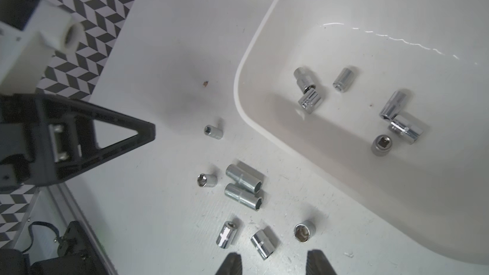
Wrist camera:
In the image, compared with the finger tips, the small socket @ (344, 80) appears higher.
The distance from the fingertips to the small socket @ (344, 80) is 7in.
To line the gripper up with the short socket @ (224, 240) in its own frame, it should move 2in left and 4in down.
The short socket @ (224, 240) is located 6in from the end effector's fingertips.
